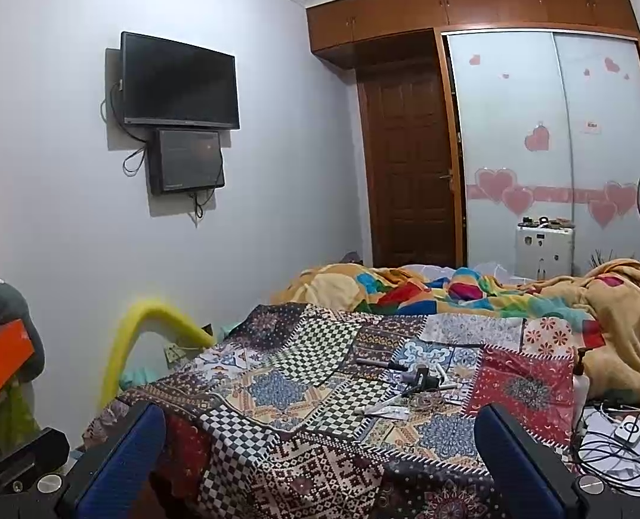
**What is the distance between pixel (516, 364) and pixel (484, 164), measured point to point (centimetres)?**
190.3

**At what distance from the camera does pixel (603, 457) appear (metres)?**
0.470

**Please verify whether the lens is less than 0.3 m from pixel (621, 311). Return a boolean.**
False

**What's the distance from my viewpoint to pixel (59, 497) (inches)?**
2.3

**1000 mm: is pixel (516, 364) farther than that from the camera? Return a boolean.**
False

